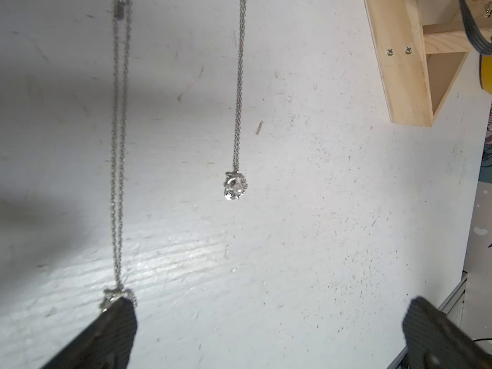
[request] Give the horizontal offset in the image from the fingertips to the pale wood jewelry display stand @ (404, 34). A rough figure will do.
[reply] Right by 4 in.
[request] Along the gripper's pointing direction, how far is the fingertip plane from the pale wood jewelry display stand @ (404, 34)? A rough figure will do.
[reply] 7 in.
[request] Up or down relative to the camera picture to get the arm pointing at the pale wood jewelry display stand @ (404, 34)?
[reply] Up.
